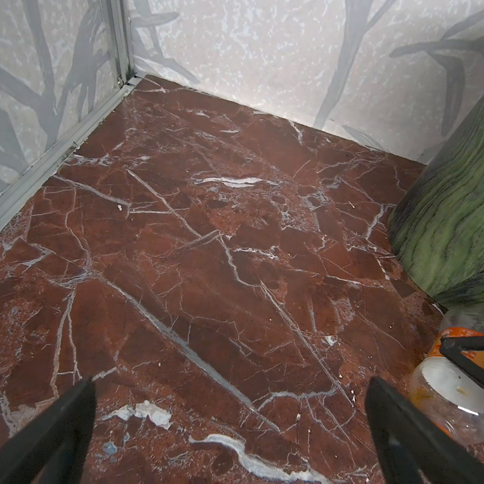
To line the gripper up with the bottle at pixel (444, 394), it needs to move 7.2 in right.
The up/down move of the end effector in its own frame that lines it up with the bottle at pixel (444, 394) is 4.8 in down.
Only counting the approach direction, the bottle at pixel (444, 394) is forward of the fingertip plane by 3.4 in.
